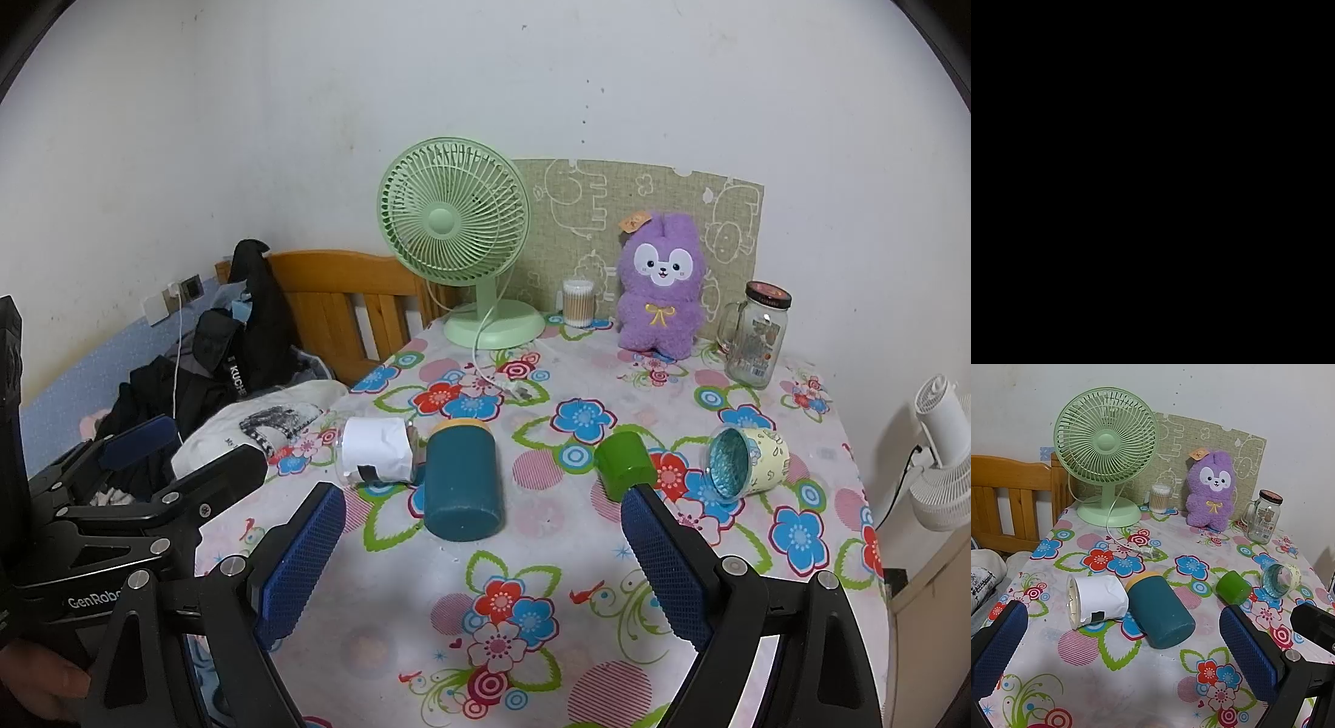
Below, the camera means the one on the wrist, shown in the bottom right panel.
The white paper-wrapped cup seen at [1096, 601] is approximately 6.4 centimeters in width.
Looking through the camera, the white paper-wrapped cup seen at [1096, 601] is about 28.7 centimeters away.
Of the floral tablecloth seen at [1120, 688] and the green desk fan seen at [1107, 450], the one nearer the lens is the floral tablecloth.
